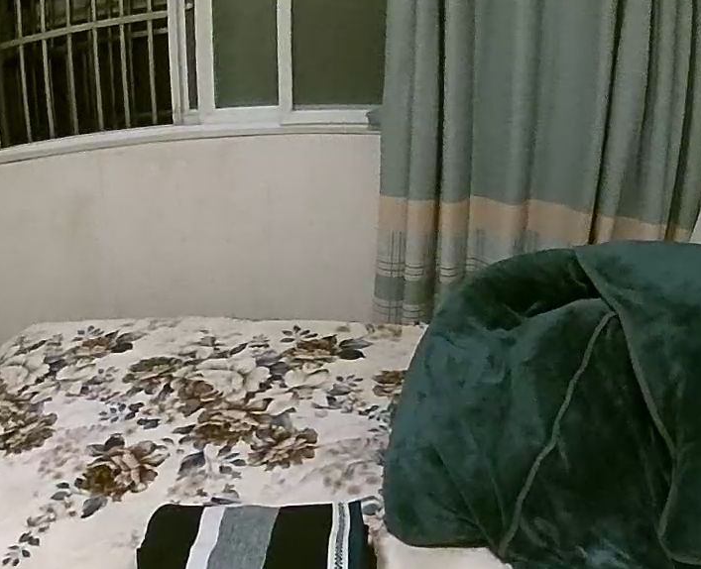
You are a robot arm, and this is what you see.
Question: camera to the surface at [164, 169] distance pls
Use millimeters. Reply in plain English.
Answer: The distance between the lens and the surface at [164, 169] is 1871 millimeters.

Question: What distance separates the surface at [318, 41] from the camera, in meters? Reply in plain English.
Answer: In camera coordinates, the surface at [318, 41] has a depth of 1.786 meters.

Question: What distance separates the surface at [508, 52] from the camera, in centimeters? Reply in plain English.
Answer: In this image, the depth of the surface at [508, 52] is roughly 158.6 centimeters.

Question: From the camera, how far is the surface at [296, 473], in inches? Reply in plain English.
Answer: From where the picture was taken, the surface at [296, 473] is about 44.2 inches away.

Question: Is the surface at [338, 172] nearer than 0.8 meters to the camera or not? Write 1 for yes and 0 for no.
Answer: 0

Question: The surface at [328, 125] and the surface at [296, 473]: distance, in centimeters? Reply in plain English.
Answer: The distance separating the surface at [328, 125] and the surface at [296, 473] is roughly 107.4 centimeters.

